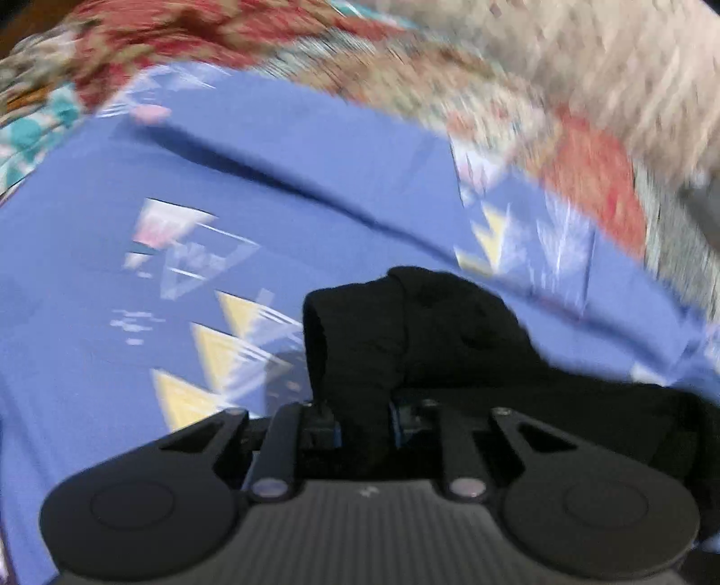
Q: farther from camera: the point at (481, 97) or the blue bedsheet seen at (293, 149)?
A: The point at (481, 97)
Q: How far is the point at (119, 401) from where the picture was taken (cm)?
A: 15.8 centimetres
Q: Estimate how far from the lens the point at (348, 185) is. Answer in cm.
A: 33.1 centimetres
